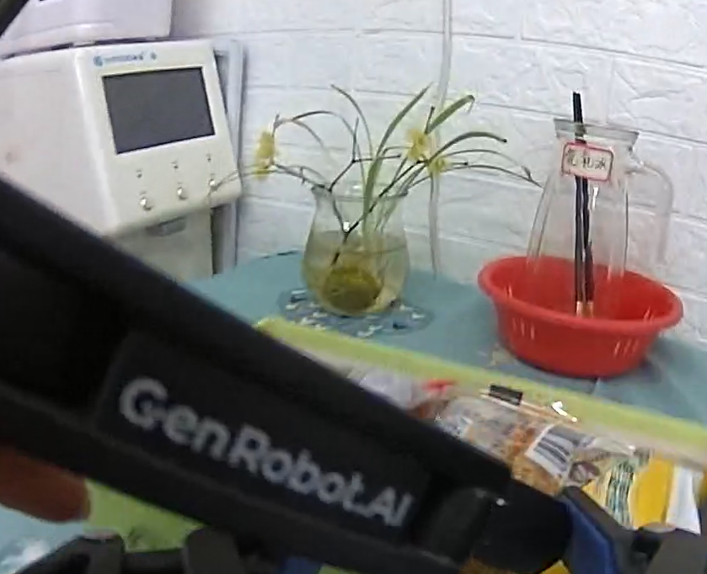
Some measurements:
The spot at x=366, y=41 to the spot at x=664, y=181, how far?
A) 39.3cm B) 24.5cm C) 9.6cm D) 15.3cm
A) 39.3cm
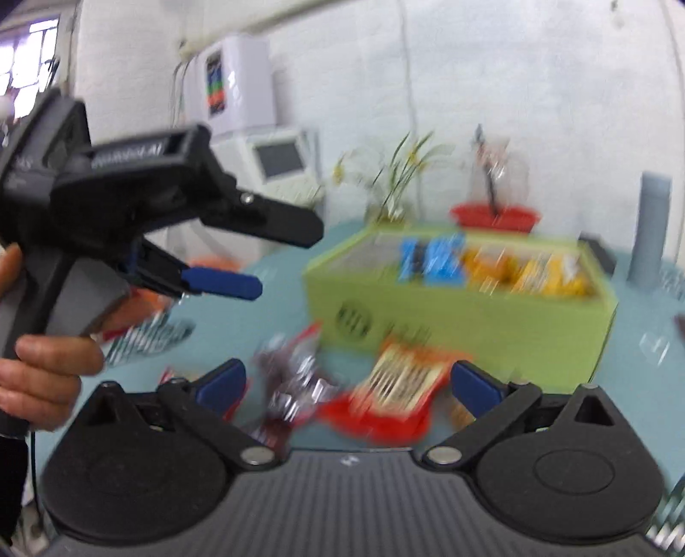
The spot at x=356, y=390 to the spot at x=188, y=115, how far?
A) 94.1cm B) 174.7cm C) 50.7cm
A) 94.1cm
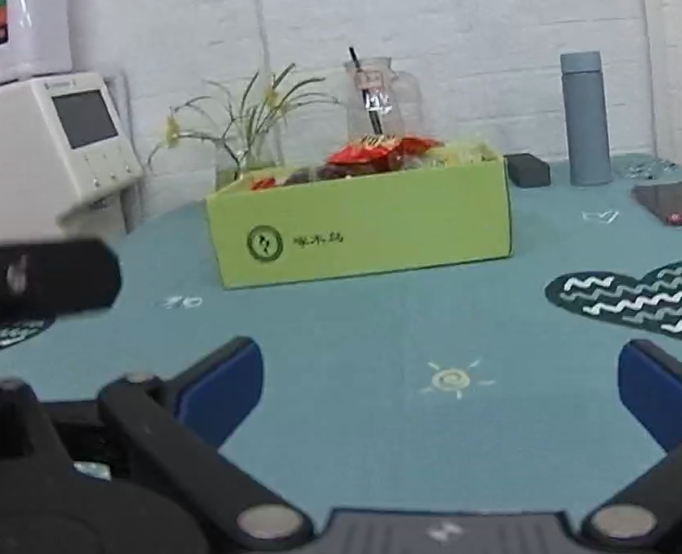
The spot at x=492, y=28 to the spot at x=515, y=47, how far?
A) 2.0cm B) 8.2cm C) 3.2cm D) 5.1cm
D) 5.1cm
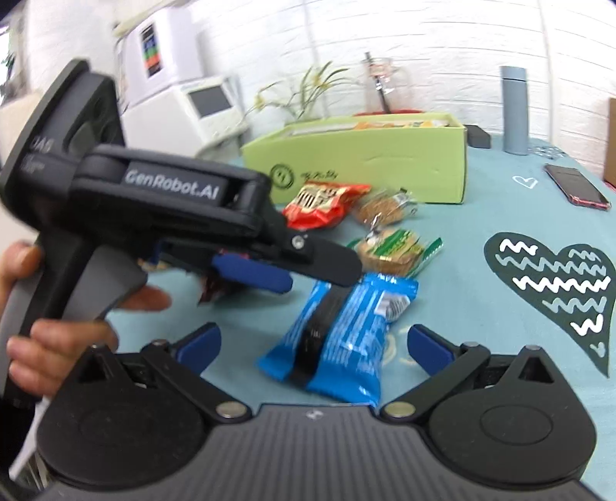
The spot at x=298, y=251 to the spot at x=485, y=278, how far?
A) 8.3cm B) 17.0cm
B) 17.0cm
